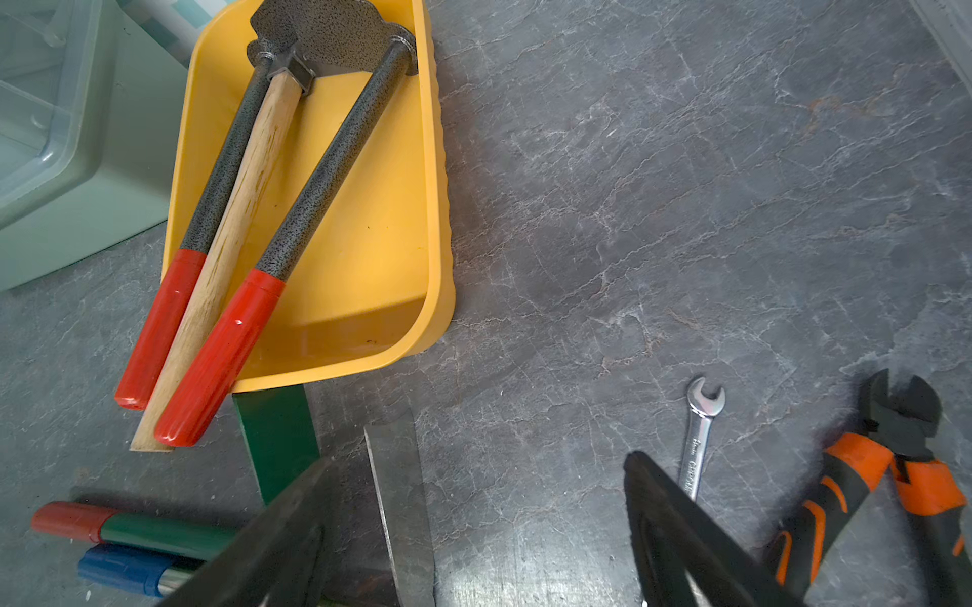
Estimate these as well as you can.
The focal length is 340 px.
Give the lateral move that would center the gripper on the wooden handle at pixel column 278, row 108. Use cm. 20.0 to the left
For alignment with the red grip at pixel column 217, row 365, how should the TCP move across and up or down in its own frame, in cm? 16.6 to the left / 4.6 down
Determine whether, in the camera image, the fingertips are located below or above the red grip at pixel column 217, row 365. below
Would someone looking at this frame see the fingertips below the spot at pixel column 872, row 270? yes
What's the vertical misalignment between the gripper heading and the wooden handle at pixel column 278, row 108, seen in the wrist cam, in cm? 9.1 up
